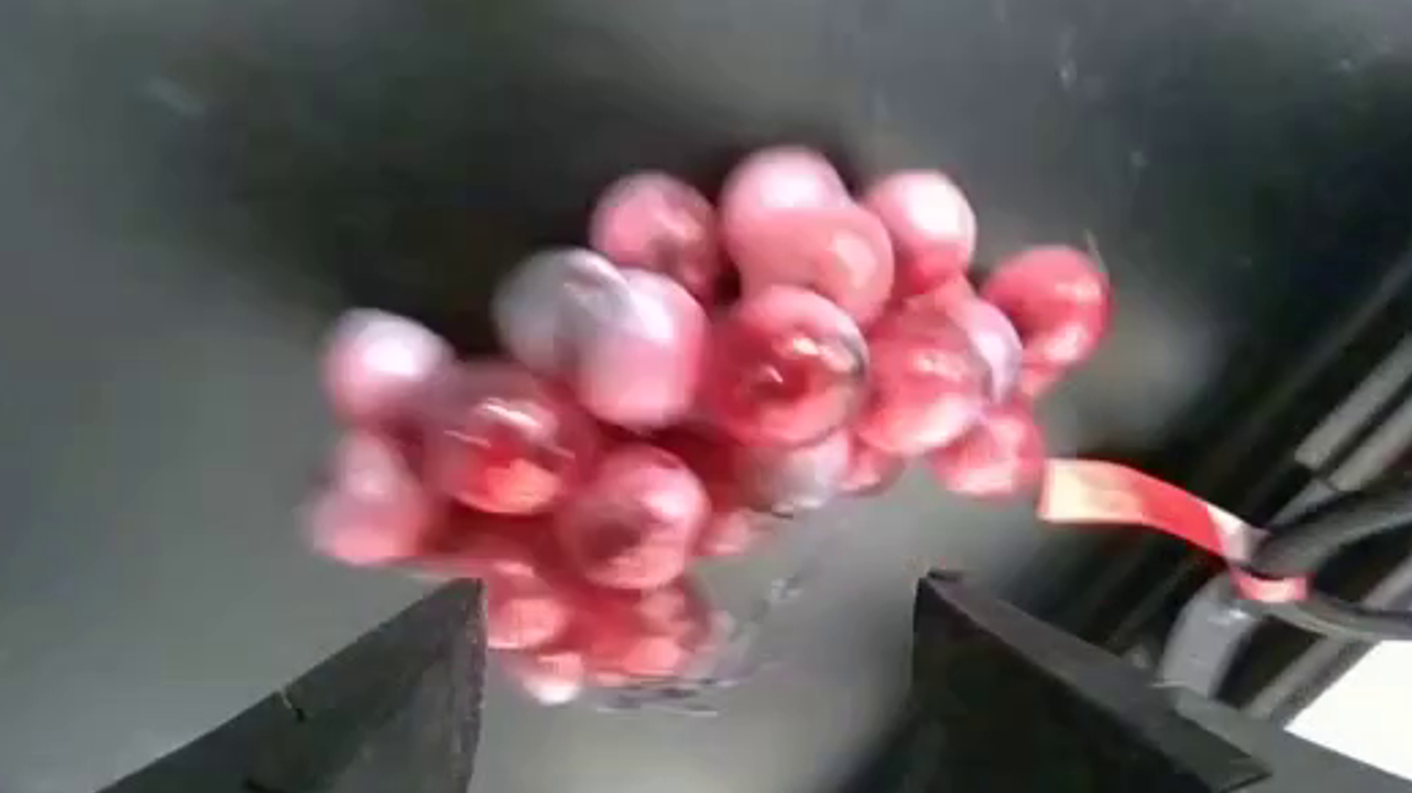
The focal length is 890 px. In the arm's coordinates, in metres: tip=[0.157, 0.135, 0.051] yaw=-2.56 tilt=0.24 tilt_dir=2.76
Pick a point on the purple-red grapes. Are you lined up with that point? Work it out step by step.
Purple-red grapes: at (696, 399)
Where the gripper would land: (696, 548)
Offset right in the image ≈ 0.001 m
Offset up in the image ≈ 0.020 m
Image right, in the arm's axes = (cos(yaw), sin(yaw)) = (cos(-2.56), sin(-2.56)) = (-0.836, -0.549)
Image up, in the arm's axes = (-sin(yaw), cos(yaw)) = (0.549, -0.836)
Move = offset right × image right + offset up × image up = 0.001 × (-0.836, -0.549) + 0.020 × (0.549, -0.836) = (0.010, -0.017) m
Goal = tip + move = (0.157, 0.135) + (0.010, -0.017) = (0.167, 0.118) m
Length of the move = √(0.010² + (-0.017)²) = 0.01972 m
Lined up (within 0.02 m)? 0.01972 < 0.02, so yes
